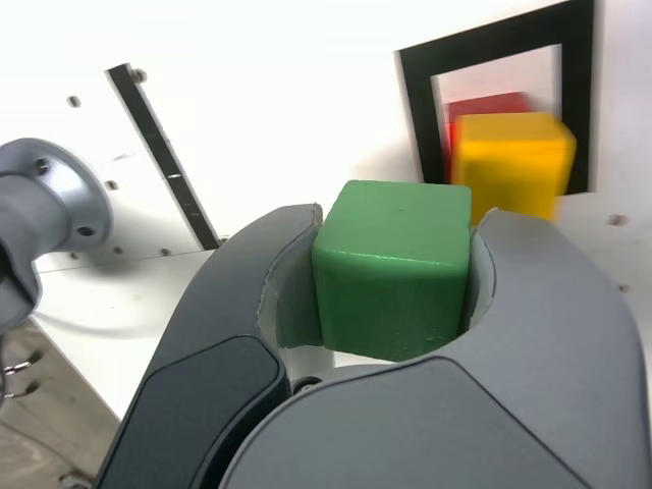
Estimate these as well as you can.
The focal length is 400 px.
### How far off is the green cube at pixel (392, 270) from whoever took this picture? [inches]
3.8

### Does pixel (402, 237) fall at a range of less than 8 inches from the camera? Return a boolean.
True

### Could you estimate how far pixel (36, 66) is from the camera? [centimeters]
27.9

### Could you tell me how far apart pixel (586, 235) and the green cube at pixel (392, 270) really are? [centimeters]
21.9

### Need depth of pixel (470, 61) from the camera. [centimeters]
21.4

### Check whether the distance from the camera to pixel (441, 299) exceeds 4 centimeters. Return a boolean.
True

